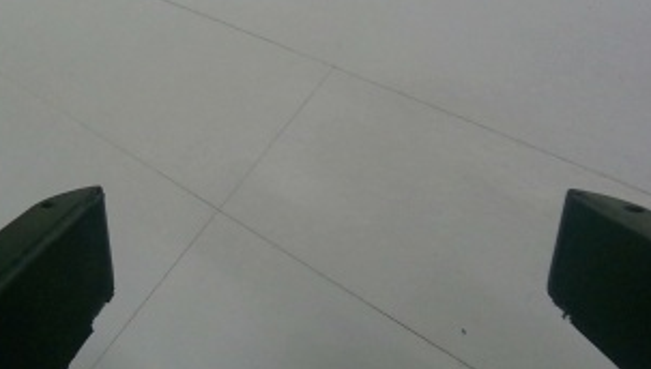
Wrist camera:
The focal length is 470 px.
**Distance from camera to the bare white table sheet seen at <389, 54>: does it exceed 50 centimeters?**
No.

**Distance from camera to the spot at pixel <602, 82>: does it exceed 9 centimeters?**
Yes.

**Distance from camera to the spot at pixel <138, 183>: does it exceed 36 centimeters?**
No.

